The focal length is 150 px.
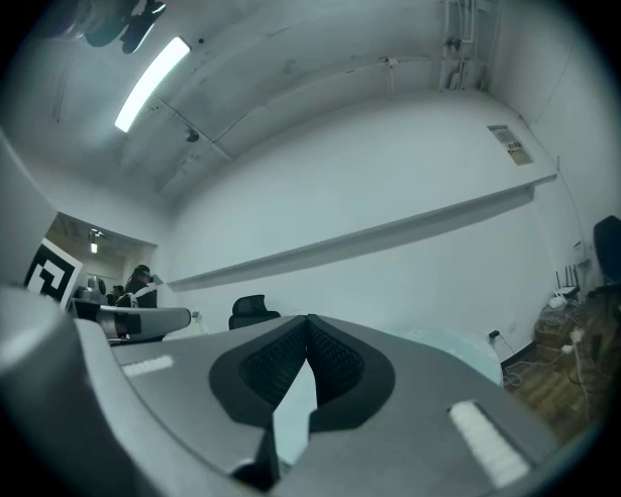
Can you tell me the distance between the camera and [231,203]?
169.2 centimetres

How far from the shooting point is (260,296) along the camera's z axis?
4.003 ft

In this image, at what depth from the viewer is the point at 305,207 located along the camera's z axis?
1.316 meters

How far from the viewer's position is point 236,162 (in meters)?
1.874

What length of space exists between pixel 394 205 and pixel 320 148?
94.8 cm

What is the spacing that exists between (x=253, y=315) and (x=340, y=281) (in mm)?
782

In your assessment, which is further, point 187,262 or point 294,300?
point 187,262

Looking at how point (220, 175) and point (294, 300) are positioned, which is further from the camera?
point (220, 175)

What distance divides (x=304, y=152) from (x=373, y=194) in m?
0.894

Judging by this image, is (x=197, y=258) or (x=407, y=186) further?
(x=197, y=258)

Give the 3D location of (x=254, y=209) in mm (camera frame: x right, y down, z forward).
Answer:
(-586, -409, 1522)

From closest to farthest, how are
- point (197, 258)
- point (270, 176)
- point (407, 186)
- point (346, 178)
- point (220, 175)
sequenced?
point (407, 186)
point (346, 178)
point (270, 176)
point (197, 258)
point (220, 175)

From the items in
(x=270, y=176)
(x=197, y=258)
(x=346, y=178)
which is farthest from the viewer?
(x=197, y=258)

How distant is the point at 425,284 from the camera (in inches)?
38.48

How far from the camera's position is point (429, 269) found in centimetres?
99.0

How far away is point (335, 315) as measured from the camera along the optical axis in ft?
3.811

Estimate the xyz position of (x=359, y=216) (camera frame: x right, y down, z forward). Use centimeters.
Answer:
(38.3, -24.5, 113.2)

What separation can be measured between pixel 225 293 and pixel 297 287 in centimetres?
94.8

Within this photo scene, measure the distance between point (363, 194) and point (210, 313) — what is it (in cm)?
217.7

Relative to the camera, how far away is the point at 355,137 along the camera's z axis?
1287mm

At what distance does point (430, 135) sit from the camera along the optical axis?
1023mm

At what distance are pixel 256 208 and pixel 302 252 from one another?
2.207 ft

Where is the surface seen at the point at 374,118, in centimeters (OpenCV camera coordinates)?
(69.0, -139.4, 126.5)
